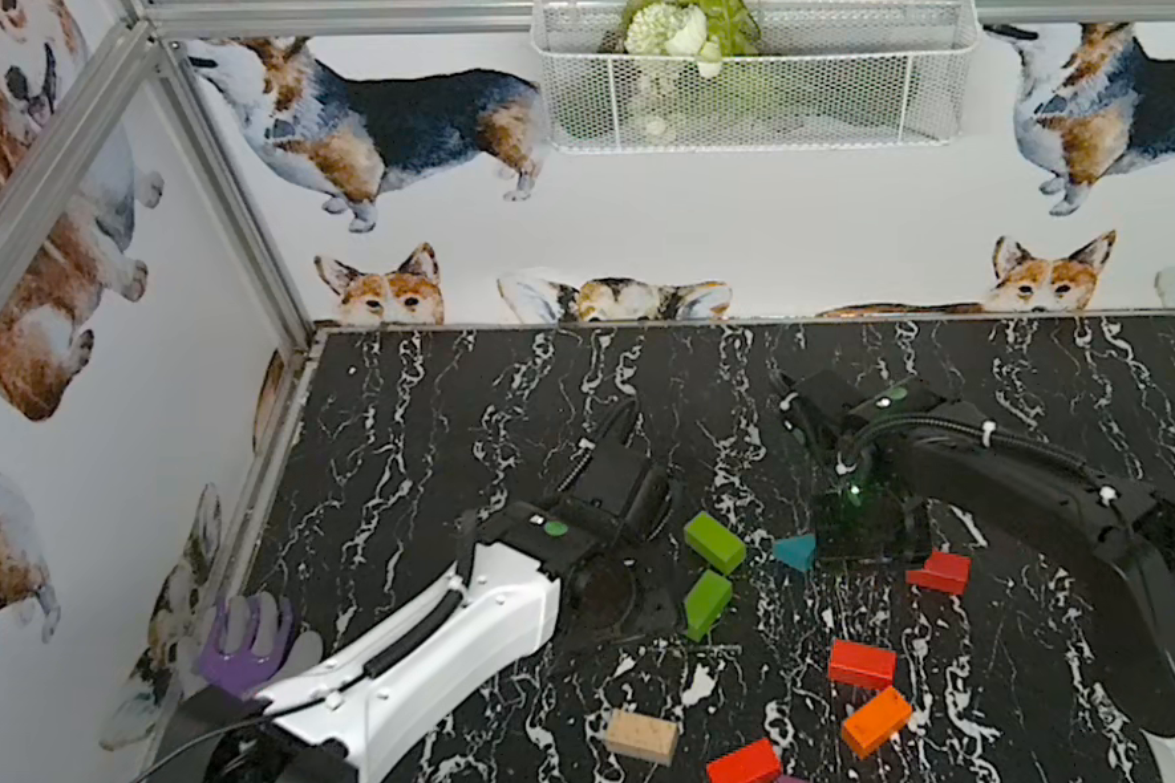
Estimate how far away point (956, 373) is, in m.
1.19
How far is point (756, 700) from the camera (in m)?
0.93
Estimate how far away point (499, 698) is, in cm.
93.1
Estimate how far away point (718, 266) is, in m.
1.24
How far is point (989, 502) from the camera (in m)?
0.64
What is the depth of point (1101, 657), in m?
0.58
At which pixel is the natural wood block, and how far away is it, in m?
(647, 738), 0.877 m
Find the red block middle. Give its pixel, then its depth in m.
(854, 665), 0.923 m
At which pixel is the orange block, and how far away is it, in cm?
(879, 722), 88.8 cm
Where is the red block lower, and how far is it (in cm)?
(737, 775), 85.6 cm
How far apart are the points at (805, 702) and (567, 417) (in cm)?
43.5
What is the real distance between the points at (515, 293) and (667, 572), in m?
0.58
